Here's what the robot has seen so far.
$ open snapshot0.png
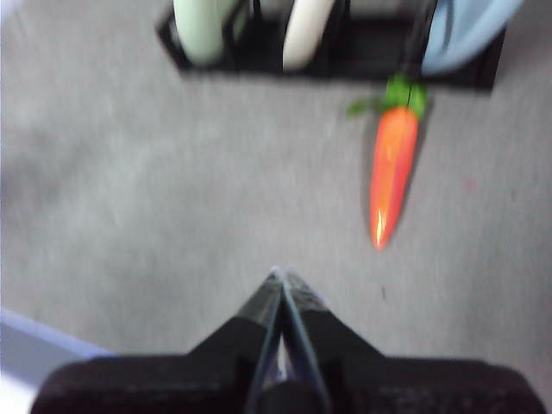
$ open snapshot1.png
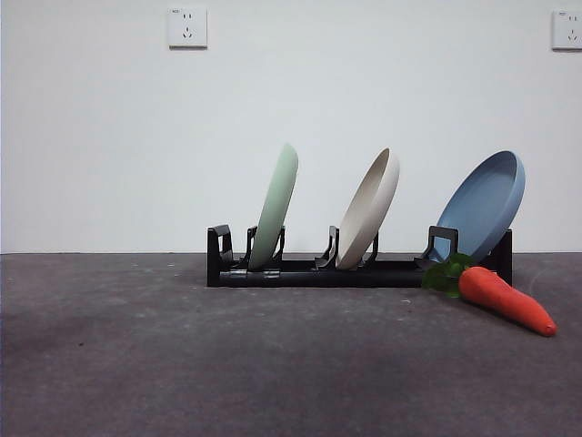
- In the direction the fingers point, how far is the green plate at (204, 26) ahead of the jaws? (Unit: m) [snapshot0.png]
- 0.357 meters
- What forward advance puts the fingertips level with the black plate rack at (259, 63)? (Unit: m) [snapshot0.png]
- 0.410 meters
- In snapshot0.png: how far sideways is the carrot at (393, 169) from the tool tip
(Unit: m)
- right: 0.103 meters
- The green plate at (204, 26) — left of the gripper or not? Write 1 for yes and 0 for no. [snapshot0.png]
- 1
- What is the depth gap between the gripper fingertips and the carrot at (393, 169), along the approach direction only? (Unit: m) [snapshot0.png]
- 0.233 meters
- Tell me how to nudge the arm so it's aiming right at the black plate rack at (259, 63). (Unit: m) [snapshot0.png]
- left: 0.029 meters / up: 0.062 meters
